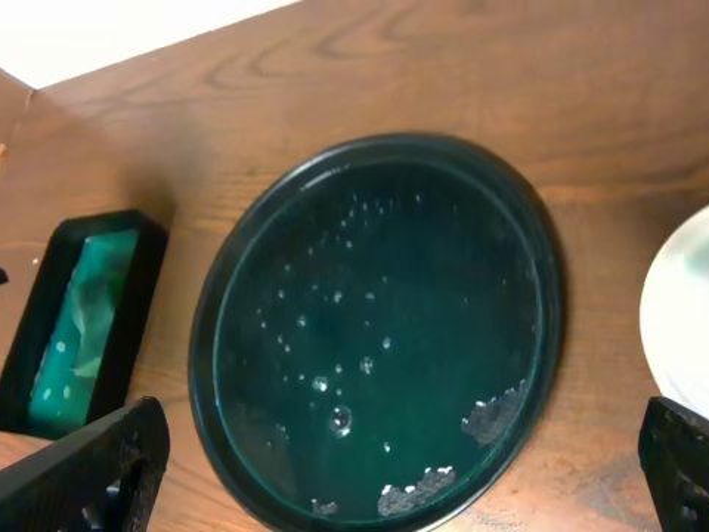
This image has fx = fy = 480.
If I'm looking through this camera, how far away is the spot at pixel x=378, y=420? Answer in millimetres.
Approx. 388 mm
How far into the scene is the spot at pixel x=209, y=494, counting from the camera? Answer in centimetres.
Approx. 45.6 cm
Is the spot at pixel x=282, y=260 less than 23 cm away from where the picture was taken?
No
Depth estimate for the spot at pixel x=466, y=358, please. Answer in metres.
Approx. 0.369 m
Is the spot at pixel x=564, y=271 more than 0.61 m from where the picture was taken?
No
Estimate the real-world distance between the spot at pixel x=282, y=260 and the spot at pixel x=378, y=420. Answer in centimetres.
Approx. 19.4 cm
